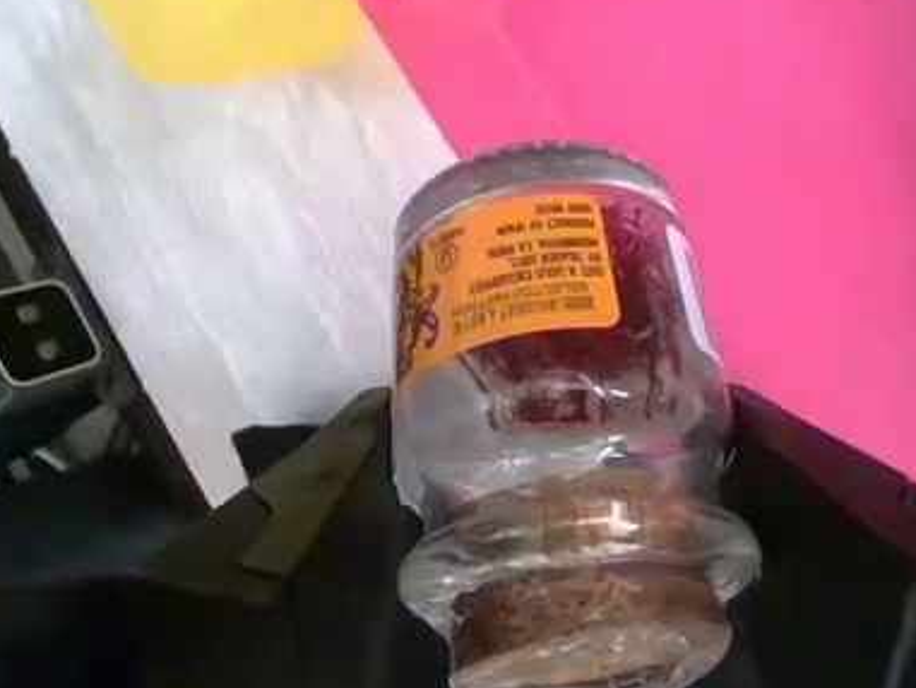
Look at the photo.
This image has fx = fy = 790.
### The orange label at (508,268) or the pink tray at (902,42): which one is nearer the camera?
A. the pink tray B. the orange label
B. the orange label

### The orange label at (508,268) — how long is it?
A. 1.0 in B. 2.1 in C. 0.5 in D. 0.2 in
A. 1.0 in

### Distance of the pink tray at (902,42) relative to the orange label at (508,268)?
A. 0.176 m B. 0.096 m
A. 0.176 m

